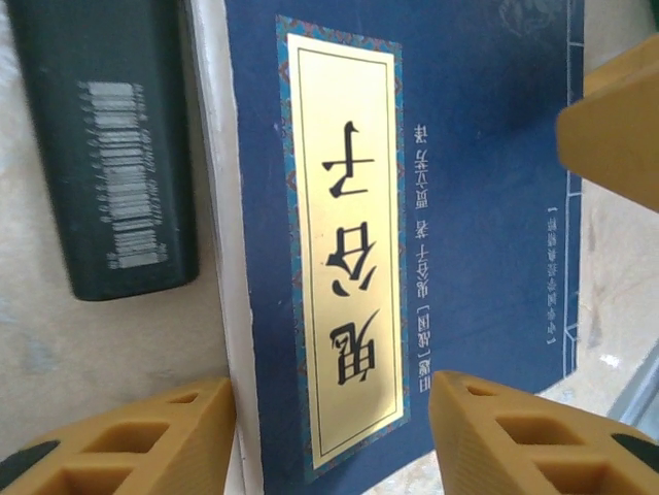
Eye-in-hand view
the depth at the dark barcoded case at x=108, y=155?
0.070 m
Quick one: depth of the spot at x=257, y=158?
0.078 m
Which is the far one, the spot at x=625, y=26 or the spot at x=21, y=354?
the spot at x=625, y=26
Distance between the dark barcoded case at x=108, y=155 and the spot at x=302, y=357 please
0.057 m
The spot at x=302, y=357 is how far from the camera?
0.092 m
Range to the spot at x=281, y=453?
0.091 m
what is distance of the spot at x=330, y=139 to the camera
0.087 m
Can you tell how far the spot at x=63, y=306 is from the camera?
0.080 m
